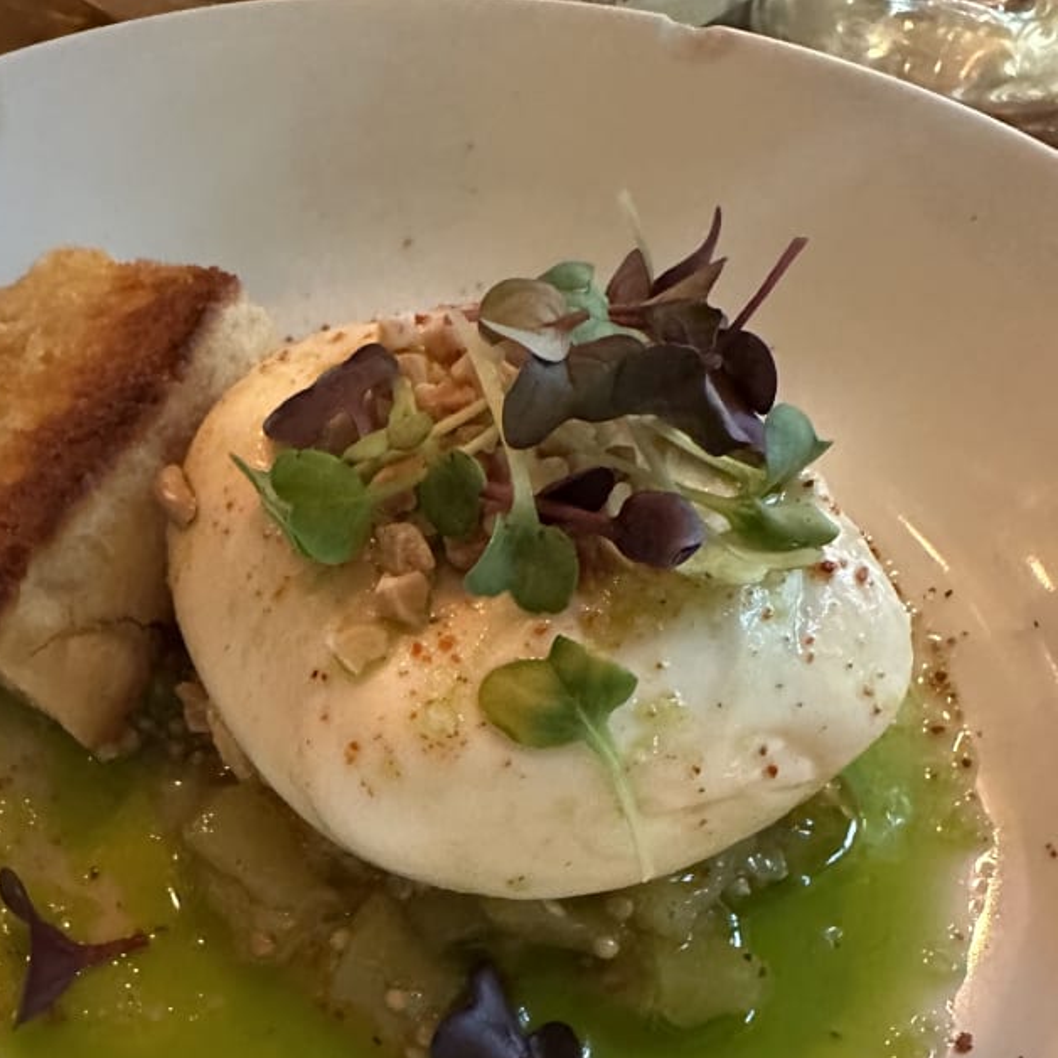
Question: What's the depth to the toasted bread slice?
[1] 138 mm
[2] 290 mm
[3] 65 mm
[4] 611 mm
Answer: [2] 290 mm

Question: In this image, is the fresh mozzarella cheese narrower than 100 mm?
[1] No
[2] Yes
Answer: [2] Yes

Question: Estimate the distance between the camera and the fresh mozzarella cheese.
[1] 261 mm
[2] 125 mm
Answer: [1] 261 mm

